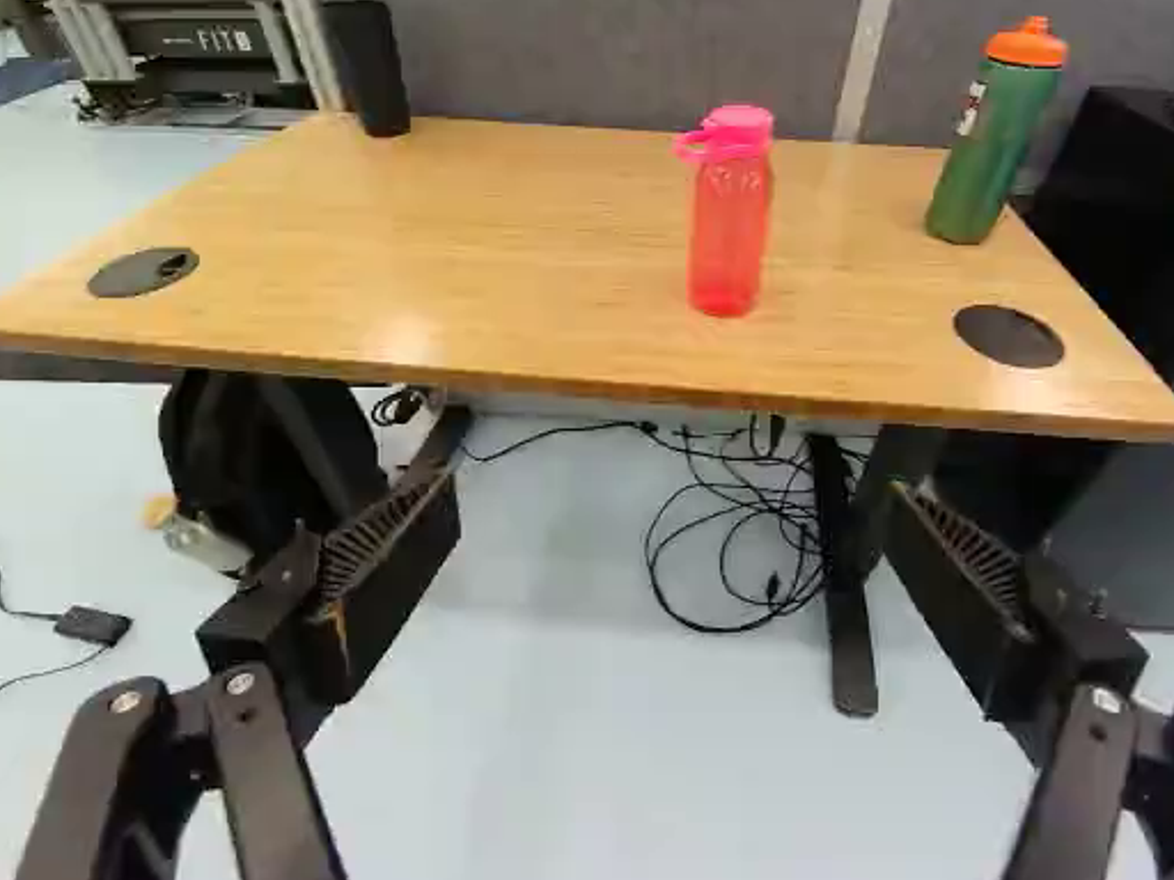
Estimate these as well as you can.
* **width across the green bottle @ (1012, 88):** 7.3 cm.
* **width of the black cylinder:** 8.2 cm.
